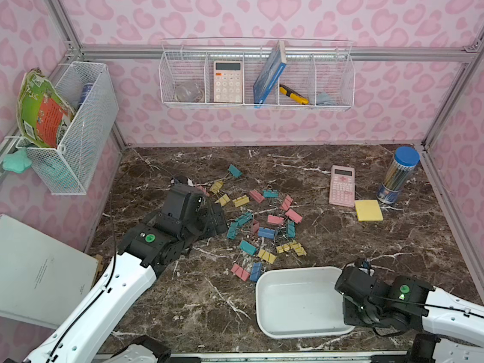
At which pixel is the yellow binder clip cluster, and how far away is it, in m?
(296, 246), 0.915 m
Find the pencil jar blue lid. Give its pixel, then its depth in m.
(406, 159), 0.912 m
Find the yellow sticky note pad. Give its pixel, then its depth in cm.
(366, 211), 103.6 cm
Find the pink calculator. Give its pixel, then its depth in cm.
(342, 186), 108.1 cm
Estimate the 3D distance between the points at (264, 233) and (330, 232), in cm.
20.7
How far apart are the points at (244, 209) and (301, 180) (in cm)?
23.2
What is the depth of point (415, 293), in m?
0.557
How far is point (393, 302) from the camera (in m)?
0.560
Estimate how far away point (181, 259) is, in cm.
94.0
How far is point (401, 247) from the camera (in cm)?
95.9
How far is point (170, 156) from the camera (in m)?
1.207
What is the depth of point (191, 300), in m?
0.864
